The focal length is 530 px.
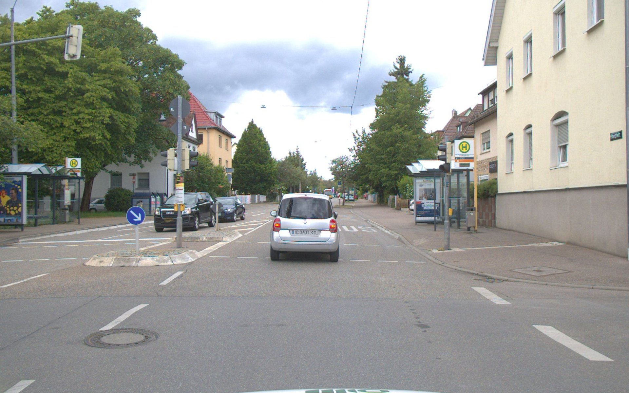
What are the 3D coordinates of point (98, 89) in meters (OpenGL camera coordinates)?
(-13.23, 5.93, -31.69)

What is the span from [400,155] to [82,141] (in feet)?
105

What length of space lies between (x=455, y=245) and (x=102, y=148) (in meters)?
25.4

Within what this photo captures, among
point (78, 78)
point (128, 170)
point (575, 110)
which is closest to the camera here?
point (575, 110)

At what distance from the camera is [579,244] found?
1437 centimetres

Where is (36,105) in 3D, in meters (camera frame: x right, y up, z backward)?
(-16.72, 4.93, -31.26)

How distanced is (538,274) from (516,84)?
11157 millimetres

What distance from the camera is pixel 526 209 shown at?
1863 cm

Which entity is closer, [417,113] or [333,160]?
[417,113]

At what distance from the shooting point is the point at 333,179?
6052 cm

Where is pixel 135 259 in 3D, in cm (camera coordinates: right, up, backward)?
(-402, -138, -1157)

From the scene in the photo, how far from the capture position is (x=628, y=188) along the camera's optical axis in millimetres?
11812

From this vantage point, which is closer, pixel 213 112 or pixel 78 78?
pixel 78 78

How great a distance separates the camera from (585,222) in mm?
14022

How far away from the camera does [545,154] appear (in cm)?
1688

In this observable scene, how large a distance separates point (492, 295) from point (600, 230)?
6.05 m

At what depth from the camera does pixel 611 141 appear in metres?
12.6

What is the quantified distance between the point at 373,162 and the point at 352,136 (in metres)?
5.56

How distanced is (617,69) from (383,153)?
4549cm

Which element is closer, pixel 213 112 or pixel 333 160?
pixel 333 160

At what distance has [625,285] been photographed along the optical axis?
9.30 metres

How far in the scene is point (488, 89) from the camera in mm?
38521

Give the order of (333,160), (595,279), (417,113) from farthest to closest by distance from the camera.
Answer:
1. (333,160)
2. (417,113)
3. (595,279)
